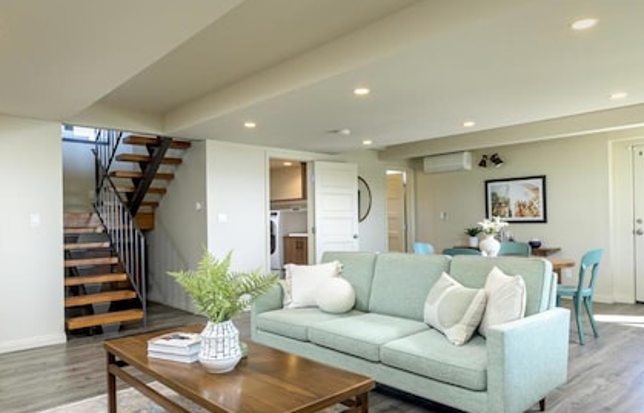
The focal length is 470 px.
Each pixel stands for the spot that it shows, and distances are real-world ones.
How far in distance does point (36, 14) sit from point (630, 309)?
6.52 metres

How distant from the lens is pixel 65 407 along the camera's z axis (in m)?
2.92

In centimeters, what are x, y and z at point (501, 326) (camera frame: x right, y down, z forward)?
(91, 61, 232)

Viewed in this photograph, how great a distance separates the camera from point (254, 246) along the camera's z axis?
6.15m

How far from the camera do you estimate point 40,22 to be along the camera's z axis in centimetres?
252

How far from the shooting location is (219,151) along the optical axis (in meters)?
5.93

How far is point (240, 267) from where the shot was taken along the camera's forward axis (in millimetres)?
5946

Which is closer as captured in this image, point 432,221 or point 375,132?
point 375,132

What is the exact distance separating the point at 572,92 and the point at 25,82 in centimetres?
428

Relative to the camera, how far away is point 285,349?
3.52 meters

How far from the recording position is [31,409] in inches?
115

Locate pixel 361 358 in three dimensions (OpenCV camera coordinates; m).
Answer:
(0.25, 0.95, 2.87)

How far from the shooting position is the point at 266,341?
145 inches

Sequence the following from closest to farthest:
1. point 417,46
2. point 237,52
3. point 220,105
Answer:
point 417,46 → point 237,52 → point 220,105

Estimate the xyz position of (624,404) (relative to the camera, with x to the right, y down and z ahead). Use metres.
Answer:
(1.86, 1.22, 2.78)

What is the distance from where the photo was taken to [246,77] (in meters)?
4.22

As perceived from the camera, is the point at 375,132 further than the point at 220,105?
Yes

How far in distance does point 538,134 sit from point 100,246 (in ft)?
18.4

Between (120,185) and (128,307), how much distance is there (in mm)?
2009

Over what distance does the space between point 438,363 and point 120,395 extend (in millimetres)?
2106

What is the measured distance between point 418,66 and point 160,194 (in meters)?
4.67

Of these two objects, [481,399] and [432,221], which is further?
[432,221]

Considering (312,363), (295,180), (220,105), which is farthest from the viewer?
(295,180)
